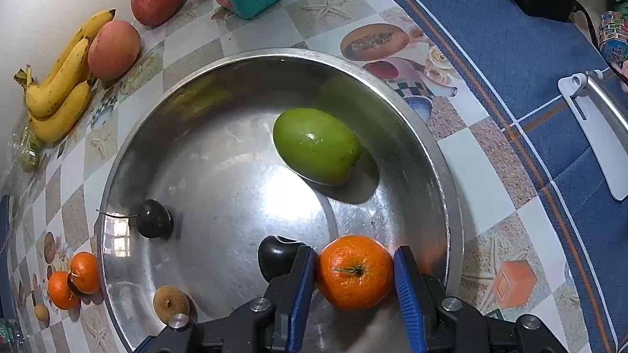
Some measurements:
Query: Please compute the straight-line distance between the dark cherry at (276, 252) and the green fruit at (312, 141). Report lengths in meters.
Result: 0.059 meters
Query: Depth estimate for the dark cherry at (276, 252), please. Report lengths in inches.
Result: 5.1 inches
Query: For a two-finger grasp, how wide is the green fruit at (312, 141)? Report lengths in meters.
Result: 0.036 meters
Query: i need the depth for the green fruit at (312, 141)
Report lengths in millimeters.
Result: 135 millimeters
